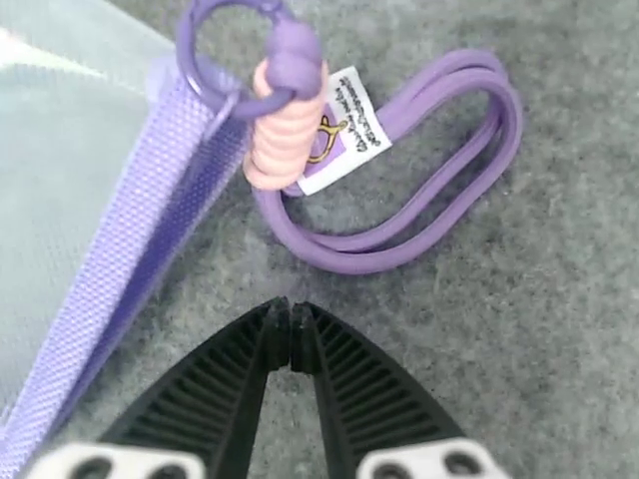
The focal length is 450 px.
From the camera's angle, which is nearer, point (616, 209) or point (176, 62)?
point (176, 62)

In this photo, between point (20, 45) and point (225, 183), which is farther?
point (20, 45)

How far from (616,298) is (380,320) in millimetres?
70

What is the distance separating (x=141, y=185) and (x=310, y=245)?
5.2 cm

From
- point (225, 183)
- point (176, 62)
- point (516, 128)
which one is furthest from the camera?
point (516, 128)

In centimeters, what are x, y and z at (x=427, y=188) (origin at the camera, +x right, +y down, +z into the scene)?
(3.0, -1.6, 13.4)

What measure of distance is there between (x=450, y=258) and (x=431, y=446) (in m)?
0.069

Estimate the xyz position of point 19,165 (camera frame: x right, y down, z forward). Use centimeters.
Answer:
(-9.2, -2.2, 13.4)

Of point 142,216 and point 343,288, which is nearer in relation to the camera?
point 142,216

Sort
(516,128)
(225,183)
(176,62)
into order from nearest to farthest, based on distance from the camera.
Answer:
(176,62) < (225,183) < (516,128)

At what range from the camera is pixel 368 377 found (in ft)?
0.319

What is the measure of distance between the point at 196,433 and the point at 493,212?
0.333 feet

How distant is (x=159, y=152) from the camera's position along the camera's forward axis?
8.6cm

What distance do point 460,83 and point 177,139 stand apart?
0.247ft

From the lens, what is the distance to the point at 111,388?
5.13 inches

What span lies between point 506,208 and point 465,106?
3.3 cm

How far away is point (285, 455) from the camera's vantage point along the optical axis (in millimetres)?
130

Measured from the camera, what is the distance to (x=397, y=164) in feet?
0.448

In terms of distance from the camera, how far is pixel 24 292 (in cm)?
13.1

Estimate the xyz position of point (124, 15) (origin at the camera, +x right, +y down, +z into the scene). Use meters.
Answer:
(-0.062, -0.069, 0.138)

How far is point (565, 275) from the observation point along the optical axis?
135mm

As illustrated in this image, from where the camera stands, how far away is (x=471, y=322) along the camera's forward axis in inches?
5.25

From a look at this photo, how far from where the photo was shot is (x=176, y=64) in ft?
0.271
